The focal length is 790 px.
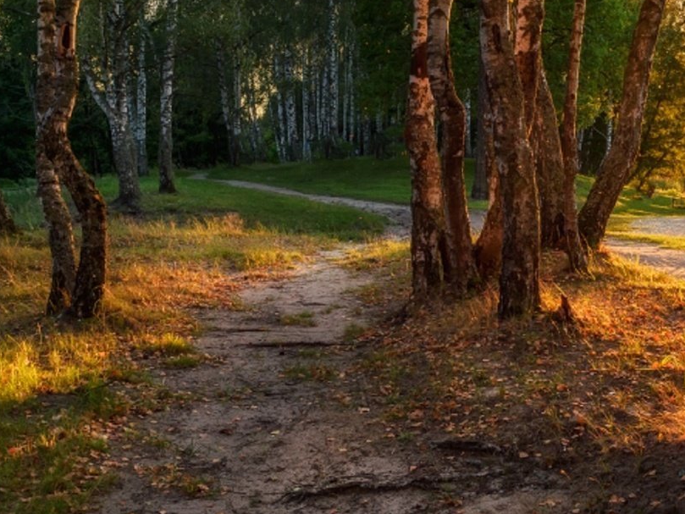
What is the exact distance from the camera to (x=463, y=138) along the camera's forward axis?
9.84m

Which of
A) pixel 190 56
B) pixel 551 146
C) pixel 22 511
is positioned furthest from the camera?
pixel 190 56

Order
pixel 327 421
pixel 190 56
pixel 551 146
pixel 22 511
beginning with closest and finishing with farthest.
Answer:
pixel 22 511 < pixel 327 421 < pixel 551 146 < pixel 190 56

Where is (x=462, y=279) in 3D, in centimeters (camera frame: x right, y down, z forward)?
(156, 29, 1016)

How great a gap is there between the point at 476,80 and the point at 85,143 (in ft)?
103

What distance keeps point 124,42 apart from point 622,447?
2420 centimetres

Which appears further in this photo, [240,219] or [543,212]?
[240,219]

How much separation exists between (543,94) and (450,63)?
9.94 feet

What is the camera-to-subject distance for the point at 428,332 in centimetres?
941

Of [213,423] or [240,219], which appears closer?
[213,423]

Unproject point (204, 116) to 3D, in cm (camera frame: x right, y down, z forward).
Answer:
(-982, -1034, 5972)

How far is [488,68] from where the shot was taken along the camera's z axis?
853 centimetres

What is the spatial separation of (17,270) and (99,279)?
3.83m

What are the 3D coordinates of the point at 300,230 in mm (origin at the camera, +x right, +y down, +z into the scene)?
(-1095, -752, 22482)

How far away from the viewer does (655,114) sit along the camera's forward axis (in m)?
34.4

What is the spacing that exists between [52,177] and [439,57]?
4.99 metres

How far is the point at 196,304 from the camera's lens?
12.5 meters

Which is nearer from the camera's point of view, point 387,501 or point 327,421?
point 387,501

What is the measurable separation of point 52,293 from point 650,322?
24.4 ft

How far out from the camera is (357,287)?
13.7 meters

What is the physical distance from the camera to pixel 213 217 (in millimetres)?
23124

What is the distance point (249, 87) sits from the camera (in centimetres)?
5605

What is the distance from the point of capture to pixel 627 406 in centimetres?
615
